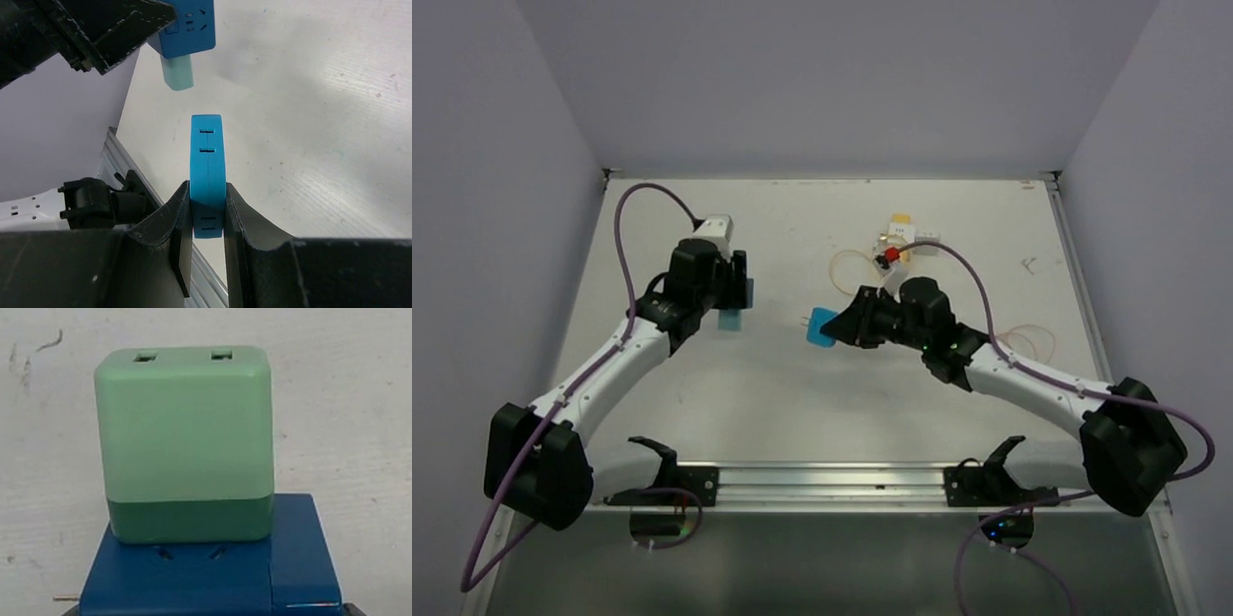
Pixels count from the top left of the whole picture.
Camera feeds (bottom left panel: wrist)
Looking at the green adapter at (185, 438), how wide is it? 1.5 inches
